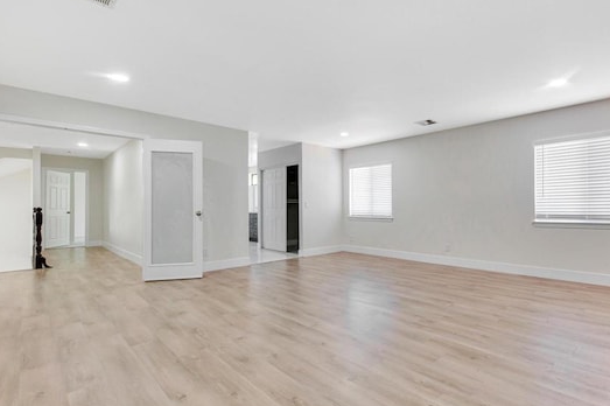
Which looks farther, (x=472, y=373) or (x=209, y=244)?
(x=209, y=244)

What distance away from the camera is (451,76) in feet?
11.2

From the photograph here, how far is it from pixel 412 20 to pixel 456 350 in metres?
2.47

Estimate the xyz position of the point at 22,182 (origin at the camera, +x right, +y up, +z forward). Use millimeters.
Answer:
(-7119, 484, 8890)

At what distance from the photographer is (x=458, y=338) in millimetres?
2393

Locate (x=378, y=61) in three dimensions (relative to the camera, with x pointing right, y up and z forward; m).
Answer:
(0.72, 1.36, 3.14)

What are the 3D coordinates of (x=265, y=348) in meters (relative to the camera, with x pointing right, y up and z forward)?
(-0.28, -1.08, 2.37)

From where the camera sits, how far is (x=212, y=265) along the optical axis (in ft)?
18.2

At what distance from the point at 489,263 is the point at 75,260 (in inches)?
303

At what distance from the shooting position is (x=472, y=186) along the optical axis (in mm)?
5296

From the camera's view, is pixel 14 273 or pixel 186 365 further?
pixel 14 273

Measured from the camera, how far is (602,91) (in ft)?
12.1

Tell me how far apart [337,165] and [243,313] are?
16.7ft

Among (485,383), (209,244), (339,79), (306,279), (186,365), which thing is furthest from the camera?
(209,244)

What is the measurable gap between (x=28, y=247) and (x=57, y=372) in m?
7.64

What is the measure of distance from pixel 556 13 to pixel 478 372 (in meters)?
2.58

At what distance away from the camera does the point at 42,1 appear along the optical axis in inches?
96.9

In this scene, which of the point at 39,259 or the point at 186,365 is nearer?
the point at 186,365

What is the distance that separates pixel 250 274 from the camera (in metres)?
5.11

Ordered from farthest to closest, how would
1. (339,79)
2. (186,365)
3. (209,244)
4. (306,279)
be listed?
(209,244)
(306,279)
(339,79)
(186,365)

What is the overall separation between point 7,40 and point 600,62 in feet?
17.6

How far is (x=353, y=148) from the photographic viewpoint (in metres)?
7.49

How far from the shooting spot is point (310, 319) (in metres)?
2.97
